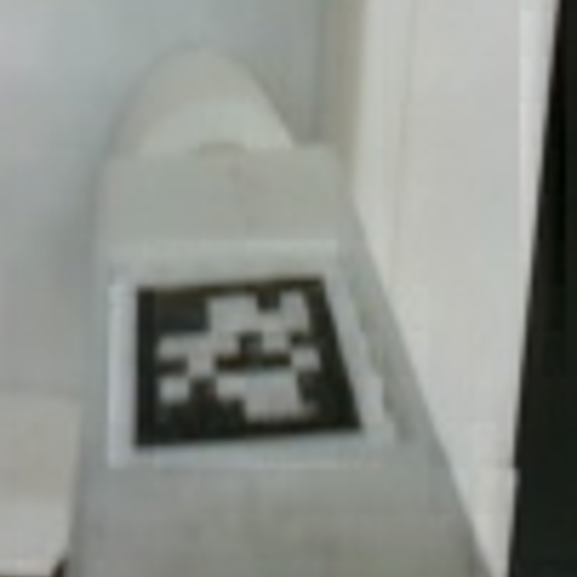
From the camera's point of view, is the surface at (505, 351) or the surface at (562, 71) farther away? The surface at (562, 71)
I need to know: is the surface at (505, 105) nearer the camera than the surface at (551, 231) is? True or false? True
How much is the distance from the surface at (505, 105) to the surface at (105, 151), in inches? 2.5 inches
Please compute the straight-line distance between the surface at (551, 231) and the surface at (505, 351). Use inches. 1.3 inches
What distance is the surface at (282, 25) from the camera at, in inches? 5.9 inches
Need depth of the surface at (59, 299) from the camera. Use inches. 6.0 inches
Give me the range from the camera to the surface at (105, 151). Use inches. 5.9 inches
